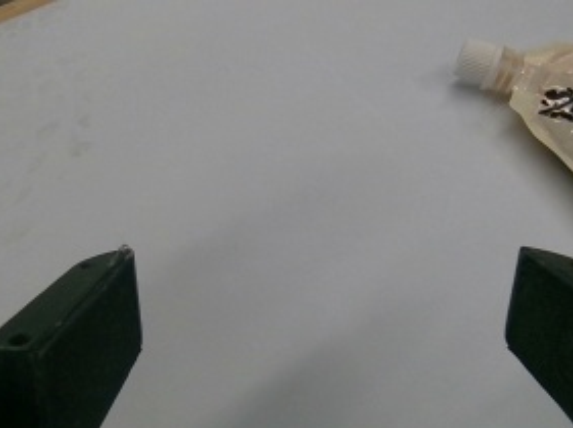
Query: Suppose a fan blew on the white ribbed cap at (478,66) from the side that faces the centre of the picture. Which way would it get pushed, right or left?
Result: right
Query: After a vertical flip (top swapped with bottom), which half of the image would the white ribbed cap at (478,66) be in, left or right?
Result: right
